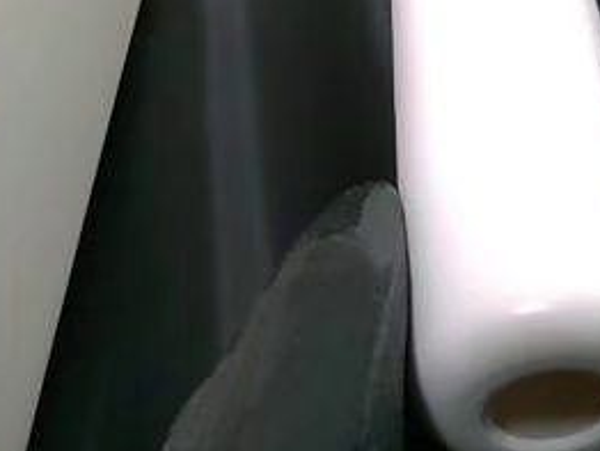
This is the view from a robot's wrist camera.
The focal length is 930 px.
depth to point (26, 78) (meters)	0.103
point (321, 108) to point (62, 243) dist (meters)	0.036
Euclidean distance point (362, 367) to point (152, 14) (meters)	0.103
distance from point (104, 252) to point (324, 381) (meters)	0.069
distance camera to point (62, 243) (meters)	0.114
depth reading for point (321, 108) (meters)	0.122
